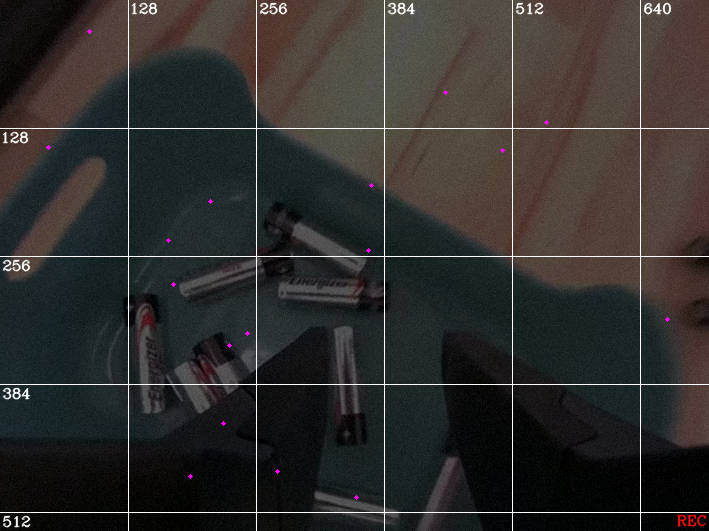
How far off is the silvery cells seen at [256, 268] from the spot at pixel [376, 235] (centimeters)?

5.3 centimeters

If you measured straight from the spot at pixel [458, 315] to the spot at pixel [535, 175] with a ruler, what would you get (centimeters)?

About 8.4 centimeters apart.

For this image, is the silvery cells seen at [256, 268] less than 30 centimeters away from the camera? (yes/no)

Yes.

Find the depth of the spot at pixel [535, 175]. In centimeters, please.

I'd say 24.1 centimeters.

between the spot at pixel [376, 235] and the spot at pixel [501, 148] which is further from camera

That would be the spot at pixel [501, 148].

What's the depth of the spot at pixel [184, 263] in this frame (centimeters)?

About 20.4 centimeters from the camera.

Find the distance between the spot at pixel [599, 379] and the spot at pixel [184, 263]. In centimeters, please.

About 17.0 centimeters apart.

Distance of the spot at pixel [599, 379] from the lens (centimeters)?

Somewhere near 17.3 centimeters.

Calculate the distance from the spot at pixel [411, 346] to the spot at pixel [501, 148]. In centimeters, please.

Roughly 11.0 centimeters.

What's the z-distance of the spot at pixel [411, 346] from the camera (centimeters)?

21.2 centimeters, roughly.

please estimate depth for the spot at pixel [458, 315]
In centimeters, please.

It's 21.7 centimeters away.

